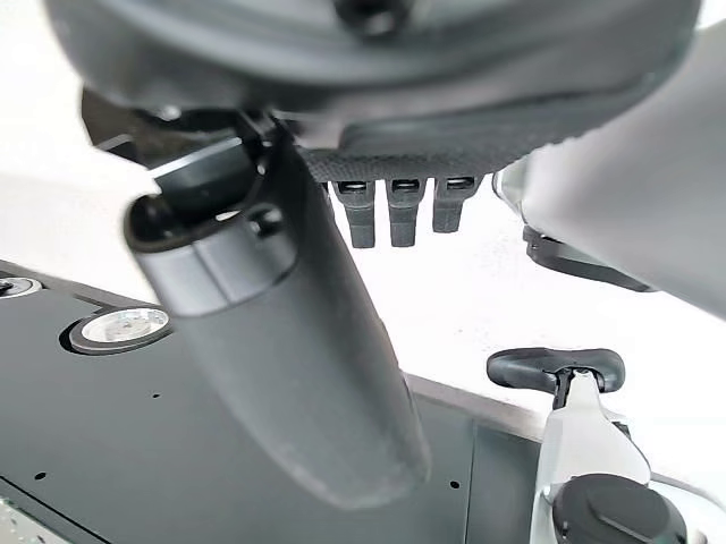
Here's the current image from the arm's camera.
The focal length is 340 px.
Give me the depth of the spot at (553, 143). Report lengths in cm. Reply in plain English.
It's 6.4 centimetres away.
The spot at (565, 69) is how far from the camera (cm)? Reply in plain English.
Approximately 4.6 centimetres.
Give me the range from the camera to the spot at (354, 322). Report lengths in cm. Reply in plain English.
6.3 centimetres.
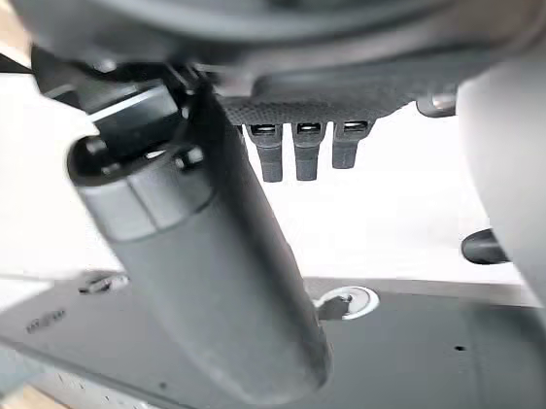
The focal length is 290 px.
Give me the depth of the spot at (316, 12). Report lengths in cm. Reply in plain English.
It's 4.4 centimetres away.
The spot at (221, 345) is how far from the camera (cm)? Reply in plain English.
Approximately 6.6 centimetres.
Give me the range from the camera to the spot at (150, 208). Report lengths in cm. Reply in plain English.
5.0 centimetres.
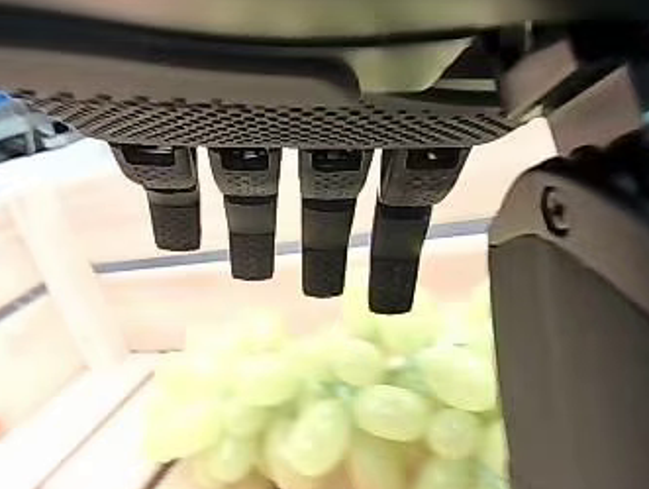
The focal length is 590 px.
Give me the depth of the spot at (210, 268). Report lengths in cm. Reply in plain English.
It's 34.6 centimetres away.
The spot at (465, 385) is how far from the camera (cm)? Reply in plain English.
Approximately 18.3 centimetres.
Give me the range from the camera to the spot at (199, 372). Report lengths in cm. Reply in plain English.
23.2 centimetres.
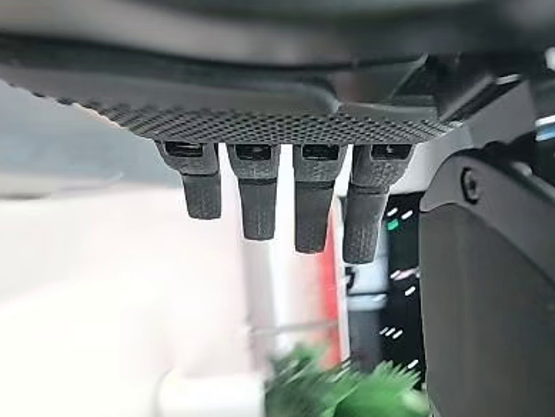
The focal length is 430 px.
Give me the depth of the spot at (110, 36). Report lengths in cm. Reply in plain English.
It's 5.5 centimetres away.
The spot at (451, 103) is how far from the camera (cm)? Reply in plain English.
Approximately 6.5 centimetres.
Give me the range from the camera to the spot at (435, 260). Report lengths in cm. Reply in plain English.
8.3 centimetres.
